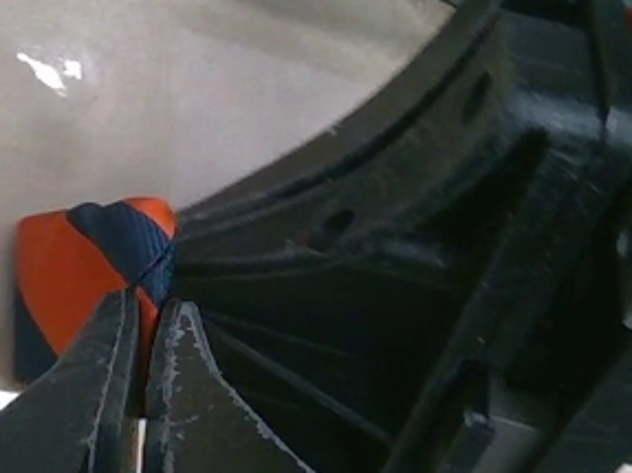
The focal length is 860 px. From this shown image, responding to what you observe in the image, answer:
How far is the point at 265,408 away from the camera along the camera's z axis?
6.70 inches

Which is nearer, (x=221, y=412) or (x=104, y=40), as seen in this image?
(x=221, y=412)

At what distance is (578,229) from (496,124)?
1.9 cm

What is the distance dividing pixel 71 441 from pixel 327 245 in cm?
6.5

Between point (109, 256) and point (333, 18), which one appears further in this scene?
point (333, 18)

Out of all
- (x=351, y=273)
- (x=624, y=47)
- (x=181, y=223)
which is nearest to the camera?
(x=624, y=47)

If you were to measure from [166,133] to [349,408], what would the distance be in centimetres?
9.0

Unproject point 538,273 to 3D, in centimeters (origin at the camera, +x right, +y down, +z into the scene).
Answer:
(3.0, 0.5, 12.4)

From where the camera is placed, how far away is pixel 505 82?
0.111 m

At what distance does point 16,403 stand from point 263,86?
0.159 metres

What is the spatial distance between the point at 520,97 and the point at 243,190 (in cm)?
7.2

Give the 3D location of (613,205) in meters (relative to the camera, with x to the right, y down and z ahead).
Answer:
(0.038, -0.004, 0.117)

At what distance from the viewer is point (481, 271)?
127mm

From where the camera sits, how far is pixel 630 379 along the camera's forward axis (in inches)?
4.72

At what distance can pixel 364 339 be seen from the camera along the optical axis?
0.157 m

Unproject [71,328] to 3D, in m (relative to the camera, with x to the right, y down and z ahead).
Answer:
(-0.043, 0.016, 0.149)

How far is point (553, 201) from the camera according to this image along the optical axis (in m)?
0.115

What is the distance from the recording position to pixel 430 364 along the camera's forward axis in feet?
0.476

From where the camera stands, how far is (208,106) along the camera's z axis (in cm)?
22.5

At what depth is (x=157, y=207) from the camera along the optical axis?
0.141 metres

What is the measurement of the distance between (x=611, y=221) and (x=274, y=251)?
5.4cm

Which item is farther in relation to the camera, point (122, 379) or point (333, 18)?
point (333, 18)

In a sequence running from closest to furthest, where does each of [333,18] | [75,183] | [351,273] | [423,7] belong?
[351,273] → [75,183] → [333,18] → [423,7]
